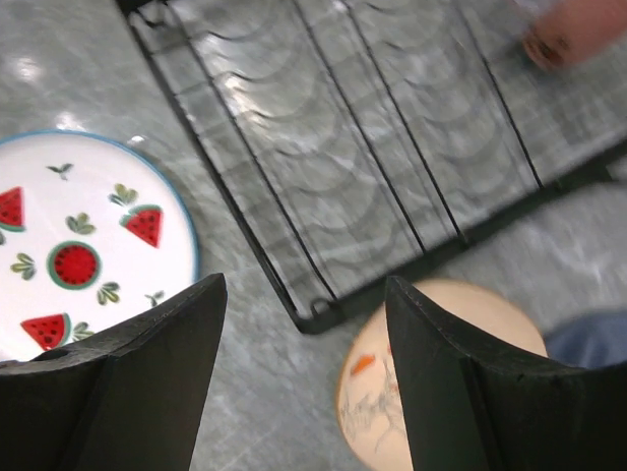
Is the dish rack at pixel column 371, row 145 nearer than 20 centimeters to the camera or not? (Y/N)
N.

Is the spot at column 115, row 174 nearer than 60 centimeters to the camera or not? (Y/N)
Y.

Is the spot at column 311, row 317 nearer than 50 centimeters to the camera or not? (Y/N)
Y.

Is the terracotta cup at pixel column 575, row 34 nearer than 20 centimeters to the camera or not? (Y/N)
N.

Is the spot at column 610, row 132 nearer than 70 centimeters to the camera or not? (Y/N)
Y.

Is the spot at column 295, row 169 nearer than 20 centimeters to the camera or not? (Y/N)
N.

